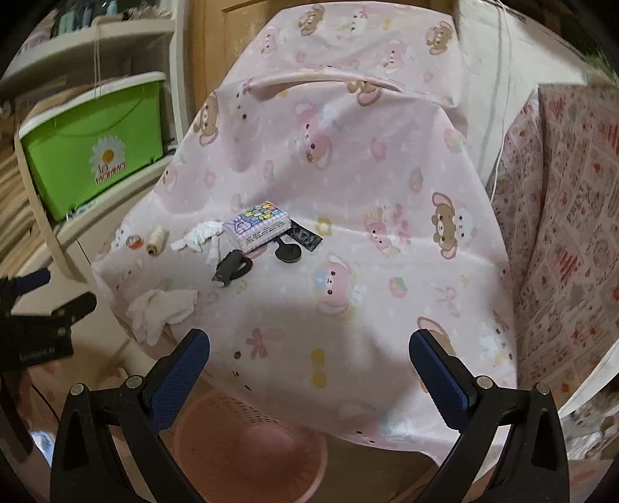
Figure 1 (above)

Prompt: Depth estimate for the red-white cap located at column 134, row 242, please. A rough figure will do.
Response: Depth: 30 cm.

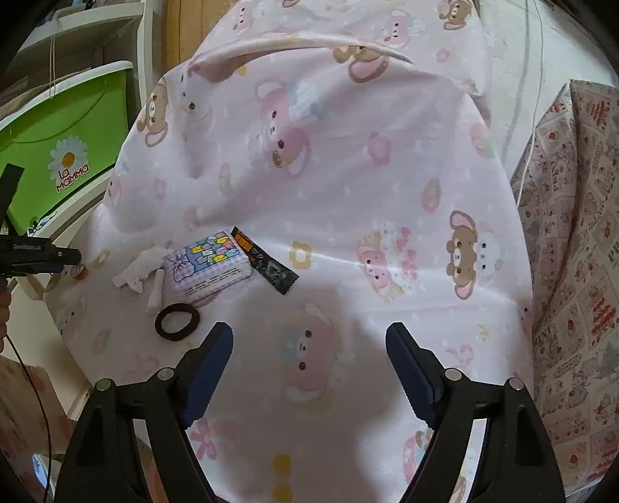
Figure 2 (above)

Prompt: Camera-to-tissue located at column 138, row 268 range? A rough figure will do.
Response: Depth: 21 cm.

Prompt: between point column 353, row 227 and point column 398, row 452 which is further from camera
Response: point column 353, row 227

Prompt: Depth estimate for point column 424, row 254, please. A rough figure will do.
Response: Maybe 22 cm.

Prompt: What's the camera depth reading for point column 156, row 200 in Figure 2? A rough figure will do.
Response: Depth: 26 cm.

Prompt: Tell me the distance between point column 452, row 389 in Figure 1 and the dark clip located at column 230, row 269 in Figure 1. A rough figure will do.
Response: It comes to 23 cm.

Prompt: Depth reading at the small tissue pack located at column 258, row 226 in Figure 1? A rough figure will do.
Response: 28 cm.

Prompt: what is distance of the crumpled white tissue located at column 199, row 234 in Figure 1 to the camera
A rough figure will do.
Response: The crumpled white tissue located at column 199, row 234 in Figure 1 sits about 30 cm away.

